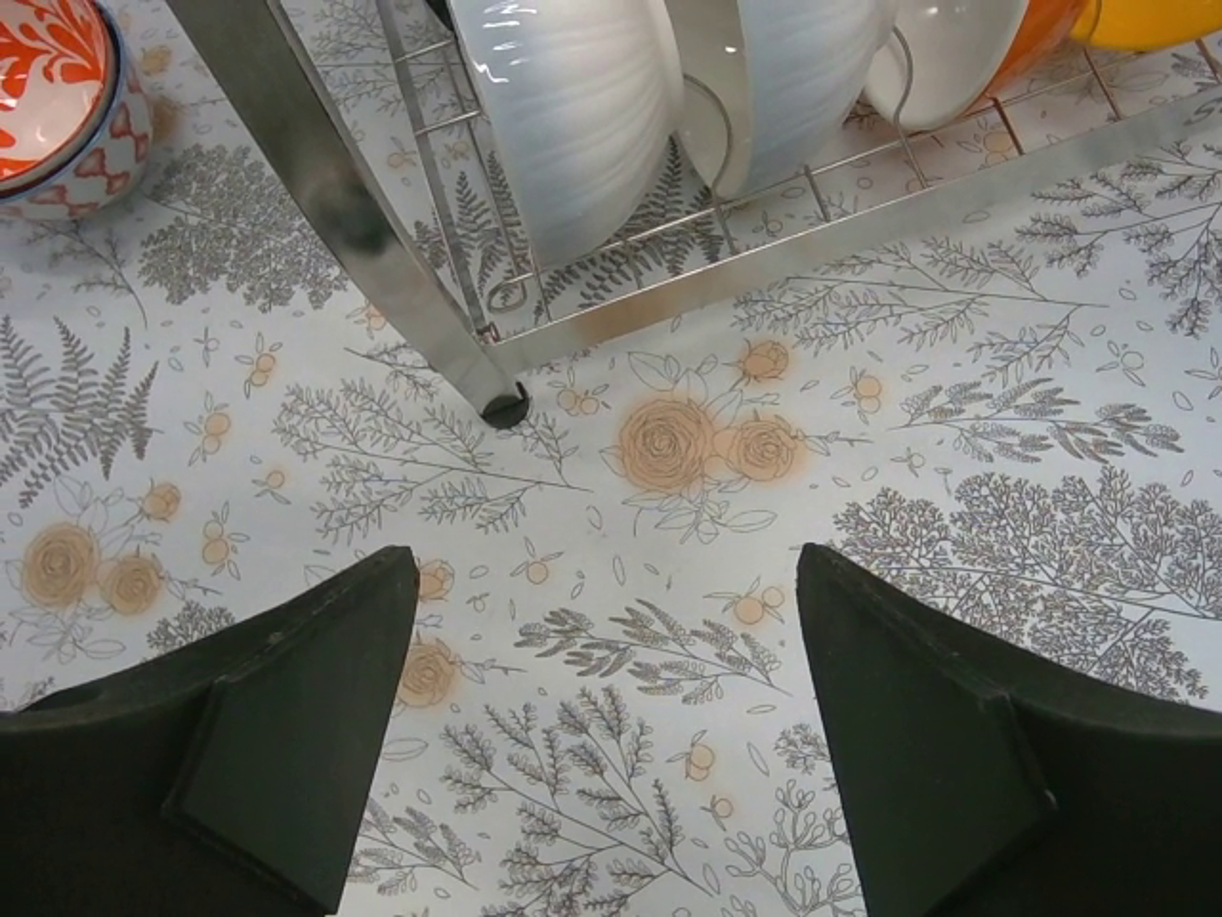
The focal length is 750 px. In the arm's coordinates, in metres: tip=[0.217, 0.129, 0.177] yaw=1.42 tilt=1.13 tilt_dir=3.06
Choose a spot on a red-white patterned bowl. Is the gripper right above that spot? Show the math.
Red-white patterned bowl: at (104, 170)
Going straight down, the gripper lands at: (669, 614)
Offset right in the picture ≈ -0.256 m
Offset up in the picture ≈ 0.201 m
Picture right, in the arm's axes = (cos(yaw), sin(yaw)) = (cos(1.42), sin(1.42)) = (0.150, 0.989)
Picture up, in the arm's axes = (-sin(yaw), cos(yaw)) = (-0.989, 0.150)
Move = offset right × picture right + offset up × picture up = -0.256 × (0.150, 0.989) + 0.201 × (-0.989, 0.150) = (-0.237, -0.223) m
New position = tip + move = (0.217, 0.129) + (-0.237, -0.223) = (-0.020, -0.094) m
Length of the move = √((-0.237)² + (-0.223)²) = 0.325 m
Lined up (within 0.02 m)? 0.325 ≥ 0.02, so no
